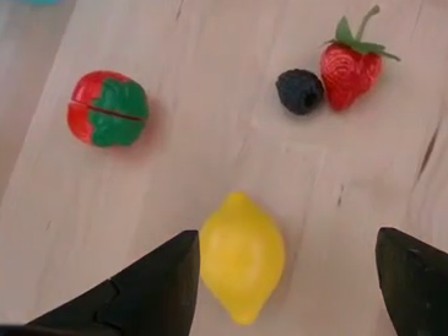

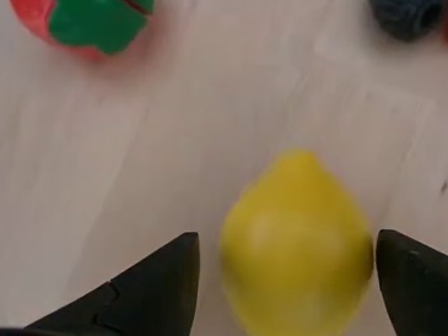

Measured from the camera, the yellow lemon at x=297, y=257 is 100 mm away.
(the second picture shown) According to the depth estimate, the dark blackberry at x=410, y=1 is 128 mm from the camera.
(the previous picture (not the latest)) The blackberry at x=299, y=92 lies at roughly 211 mm from the camera.
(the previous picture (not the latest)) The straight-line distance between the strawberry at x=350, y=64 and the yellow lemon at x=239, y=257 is 110 mm.
